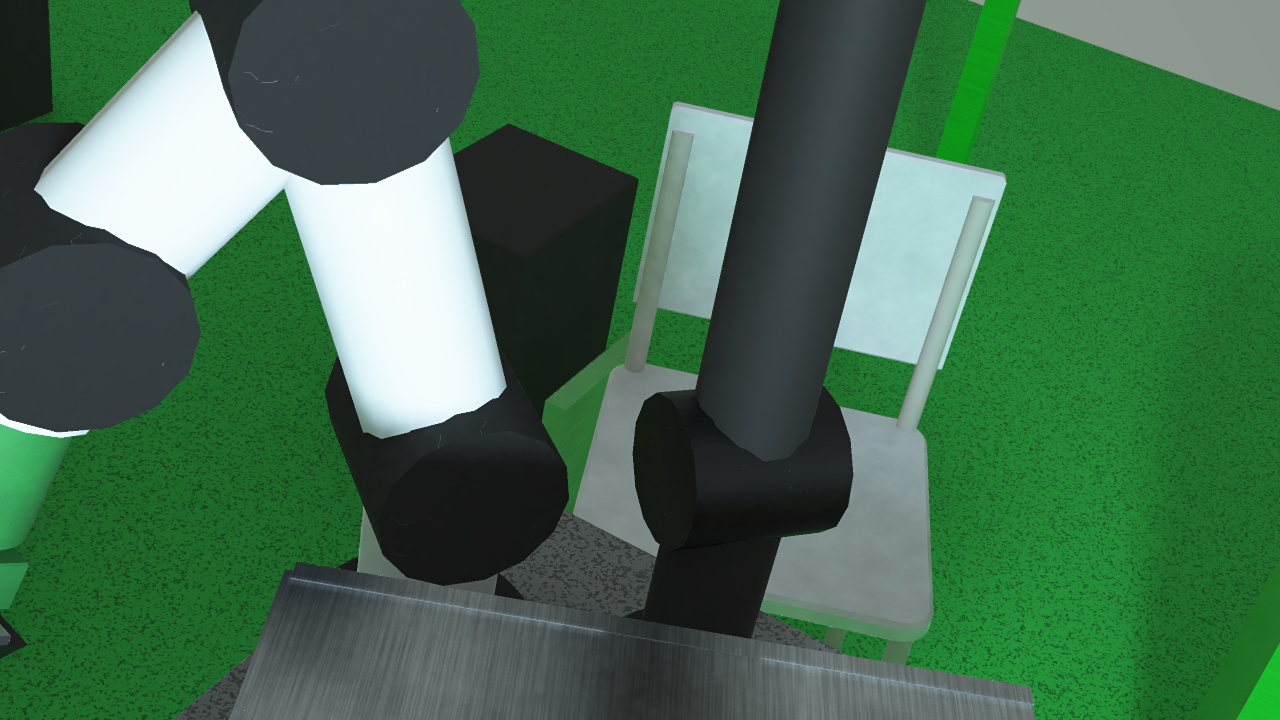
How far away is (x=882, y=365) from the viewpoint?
3.099 meters

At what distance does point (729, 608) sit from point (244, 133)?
392 millimetres

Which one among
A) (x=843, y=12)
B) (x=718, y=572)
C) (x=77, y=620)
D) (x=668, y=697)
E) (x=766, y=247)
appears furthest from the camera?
(x=77, y=620)

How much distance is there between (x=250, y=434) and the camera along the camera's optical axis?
2.586 metres

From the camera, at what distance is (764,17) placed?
4.528 m

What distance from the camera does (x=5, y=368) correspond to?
72.7 centimetres

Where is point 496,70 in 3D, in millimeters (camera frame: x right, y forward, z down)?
(-361, 3914, -728)

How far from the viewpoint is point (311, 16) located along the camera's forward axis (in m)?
0.640

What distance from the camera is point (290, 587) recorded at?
0.618 meters

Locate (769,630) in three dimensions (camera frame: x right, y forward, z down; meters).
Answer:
(0.088, 1.062, 0.185)

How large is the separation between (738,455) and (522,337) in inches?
62.09

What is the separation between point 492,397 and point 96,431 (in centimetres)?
186.9

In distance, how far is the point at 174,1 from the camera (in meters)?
3.917

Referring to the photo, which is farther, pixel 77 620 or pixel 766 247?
pixel 77 620

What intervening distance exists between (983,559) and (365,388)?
2008 mm

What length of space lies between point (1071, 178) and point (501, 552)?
3379 millimetres

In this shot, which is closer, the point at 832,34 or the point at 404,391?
the point at 832,34

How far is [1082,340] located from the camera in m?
3.318

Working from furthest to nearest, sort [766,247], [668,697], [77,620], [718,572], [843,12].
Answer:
[77,620], [718,572], [766,247], [843,12], [668,697]

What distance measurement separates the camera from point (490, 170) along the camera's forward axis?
2.471 m

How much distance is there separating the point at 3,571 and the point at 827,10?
49.3cm

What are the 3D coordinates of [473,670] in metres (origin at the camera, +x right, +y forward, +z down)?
(-0.064, 0.599, 0.120)

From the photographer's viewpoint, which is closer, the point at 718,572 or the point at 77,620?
the point at 718,572
